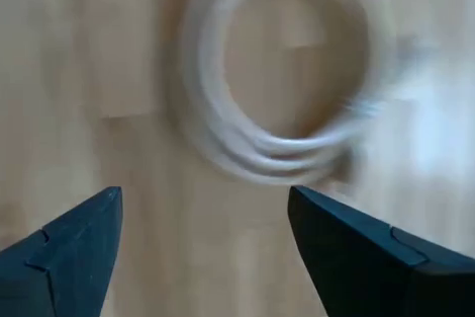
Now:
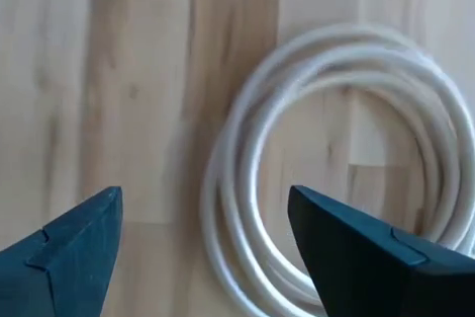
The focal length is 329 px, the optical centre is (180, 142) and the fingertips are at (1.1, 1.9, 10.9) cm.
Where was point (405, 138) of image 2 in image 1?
[333, 20]
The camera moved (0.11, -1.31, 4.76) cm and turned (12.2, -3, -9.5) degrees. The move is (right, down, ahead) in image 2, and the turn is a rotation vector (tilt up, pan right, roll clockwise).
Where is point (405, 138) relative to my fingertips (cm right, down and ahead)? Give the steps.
Match in image 1: (333, 20)
Lens distortion: small
Without the rotation = (333, 20) rotated by (-12.2, 3, 9.5) degrees = (359, 120)
Disparity in x = 359 - 405 = -46 px
Pixels from centre = 359 - 180 = 179 px
Depth = (focal length * move right - pixels from centre * move ahead) / disparity = (329 * 0.11 - 179 * 4.76) / (-46) = (36.19 - 852.04) / (-46) = -815.85 / (-46) = 17.7 cm
Right of the camera ≈ 12.3 cm
Down from the camera ≈ -0.2 cm
Offset = (right, down, depth) - fingertips = (12.3, -0.2, 17.7) - (1.1, 1.9, 10.9) = (11.2, -2.1, 6.8) cm
Is that point where the fingertips would close? no
